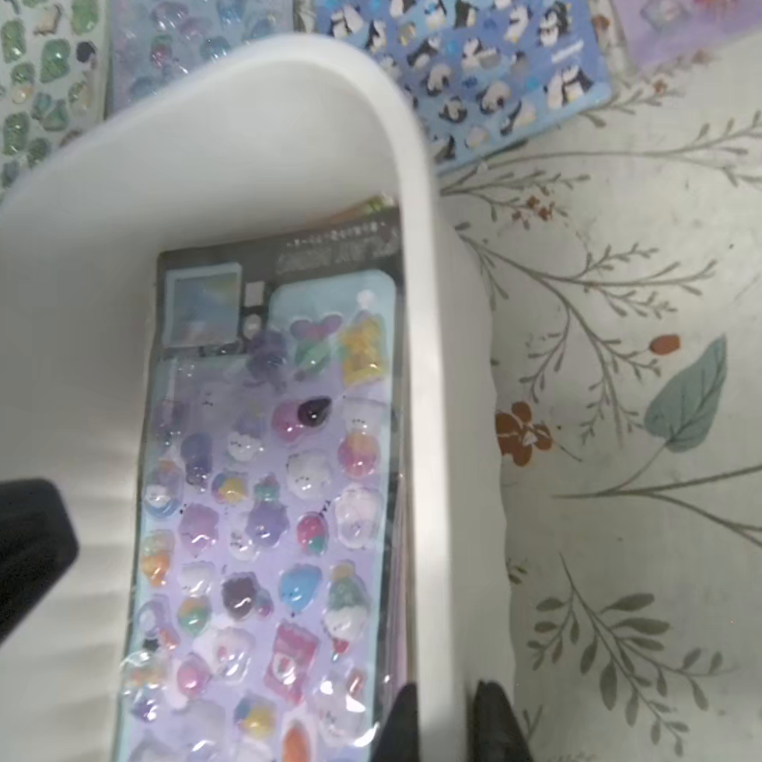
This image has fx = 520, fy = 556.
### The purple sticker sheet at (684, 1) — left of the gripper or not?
no

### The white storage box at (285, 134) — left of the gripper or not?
yes

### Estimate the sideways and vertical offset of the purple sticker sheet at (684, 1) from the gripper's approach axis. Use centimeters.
right 7.0cm and up 12.3cm

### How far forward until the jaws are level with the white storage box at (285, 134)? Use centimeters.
7.9cm

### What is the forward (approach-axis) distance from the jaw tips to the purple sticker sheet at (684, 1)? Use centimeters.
13.8cm

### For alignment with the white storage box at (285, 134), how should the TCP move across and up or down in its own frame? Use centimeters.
left 4.2cm and up 8.8cm

